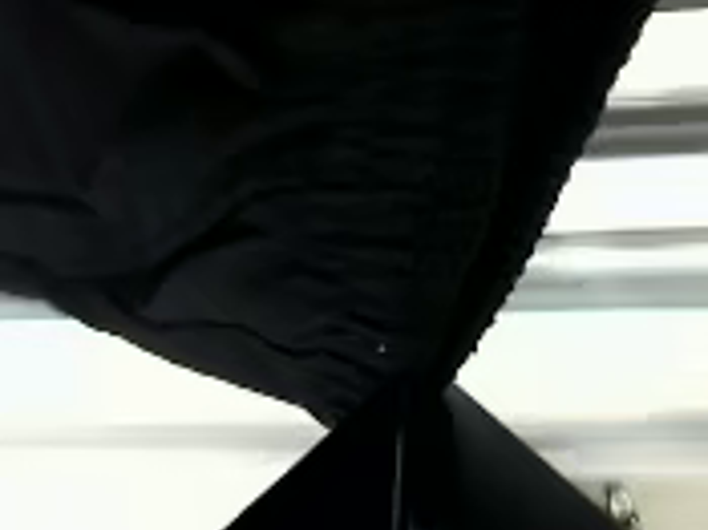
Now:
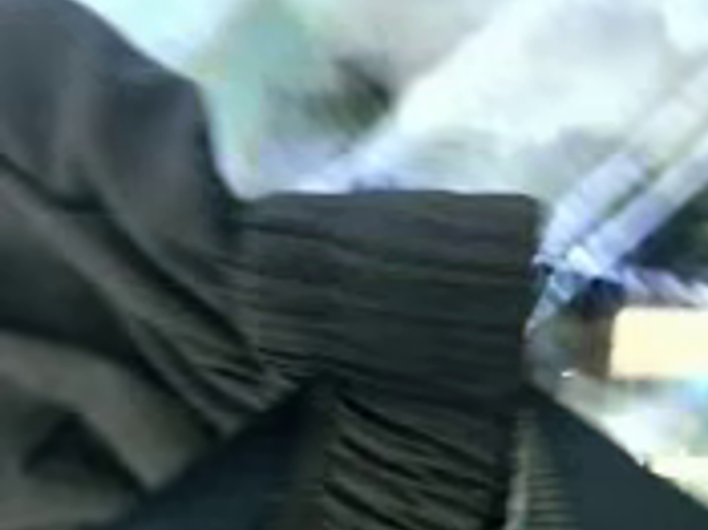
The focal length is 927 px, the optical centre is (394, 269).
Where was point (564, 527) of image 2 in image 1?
on the gripper
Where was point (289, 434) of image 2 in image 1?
on the gripper
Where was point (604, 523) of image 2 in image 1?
on the gripper
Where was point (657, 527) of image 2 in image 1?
on the gripper
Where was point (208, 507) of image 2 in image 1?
on the gripper
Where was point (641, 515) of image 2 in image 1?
on the gripper
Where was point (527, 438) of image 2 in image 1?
on the gripper
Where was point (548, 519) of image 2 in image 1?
on the gripper
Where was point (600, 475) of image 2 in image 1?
on the gripper
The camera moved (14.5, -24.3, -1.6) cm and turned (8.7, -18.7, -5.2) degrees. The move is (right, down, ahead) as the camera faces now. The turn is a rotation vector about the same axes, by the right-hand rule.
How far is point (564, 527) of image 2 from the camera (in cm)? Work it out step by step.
Same point in image 1: it moves with the camera, so can't triangulate
Estimated depth ≈ 12.9 cm
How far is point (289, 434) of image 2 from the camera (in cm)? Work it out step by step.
Same point in image 1: it moves with the camera, so can't triangulate
Estimated depth ≈ 13.7 cm
